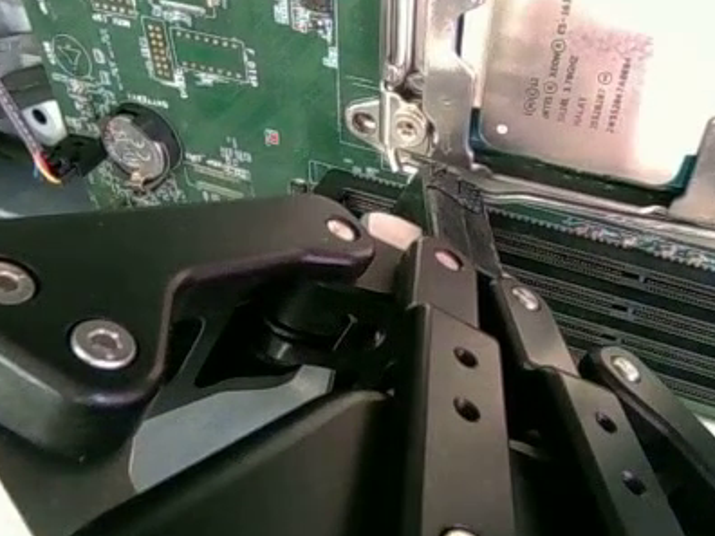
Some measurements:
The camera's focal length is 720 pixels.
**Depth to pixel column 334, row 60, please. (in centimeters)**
15.4

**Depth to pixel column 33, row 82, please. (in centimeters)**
22.4

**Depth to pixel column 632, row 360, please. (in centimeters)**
12.1

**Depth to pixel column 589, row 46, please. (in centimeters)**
12.1

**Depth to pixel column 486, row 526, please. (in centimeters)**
7.0

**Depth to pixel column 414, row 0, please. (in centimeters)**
13.1

